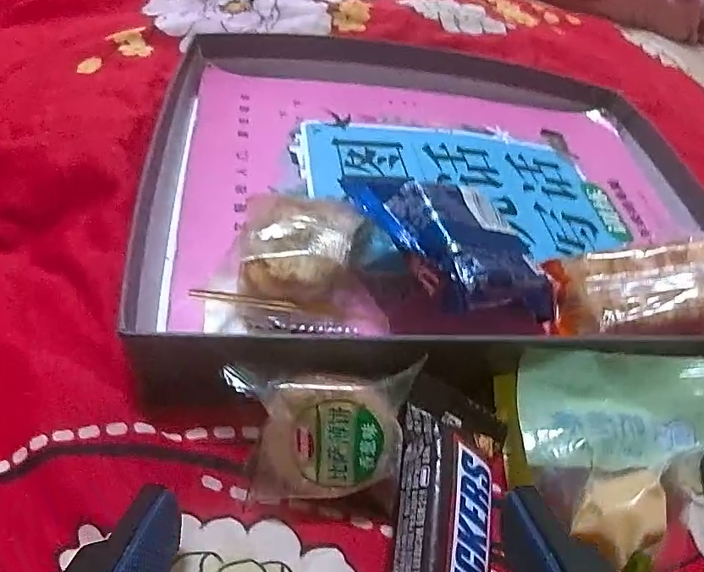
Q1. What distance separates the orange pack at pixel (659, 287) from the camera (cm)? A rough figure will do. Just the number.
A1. 18

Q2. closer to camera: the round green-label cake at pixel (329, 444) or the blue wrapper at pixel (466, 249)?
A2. round green-label cake

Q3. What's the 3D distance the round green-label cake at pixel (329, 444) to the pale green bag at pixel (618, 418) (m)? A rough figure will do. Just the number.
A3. 0.10

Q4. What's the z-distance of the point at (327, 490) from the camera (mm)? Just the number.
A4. 136

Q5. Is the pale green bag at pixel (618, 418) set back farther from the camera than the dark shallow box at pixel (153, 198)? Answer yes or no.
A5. no

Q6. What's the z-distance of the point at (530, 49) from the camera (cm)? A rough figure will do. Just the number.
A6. 39

